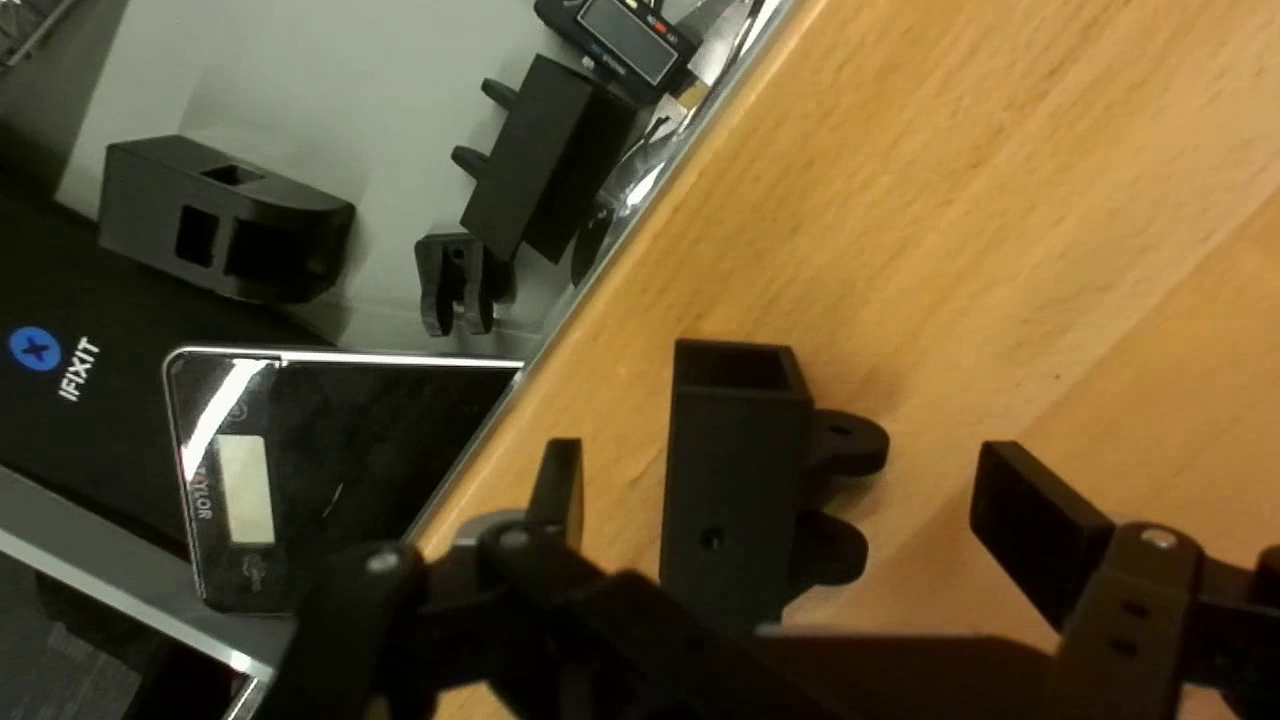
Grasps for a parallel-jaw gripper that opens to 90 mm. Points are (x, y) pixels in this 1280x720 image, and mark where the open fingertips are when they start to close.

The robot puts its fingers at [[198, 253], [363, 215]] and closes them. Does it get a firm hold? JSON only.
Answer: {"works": false, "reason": "finger_hits_object"}

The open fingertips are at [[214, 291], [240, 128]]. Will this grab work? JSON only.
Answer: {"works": true}

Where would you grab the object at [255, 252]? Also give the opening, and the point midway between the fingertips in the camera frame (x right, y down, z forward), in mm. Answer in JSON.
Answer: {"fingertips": [[269, 315], [290, 145]], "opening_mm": 80, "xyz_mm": [-164, -58, 329]}

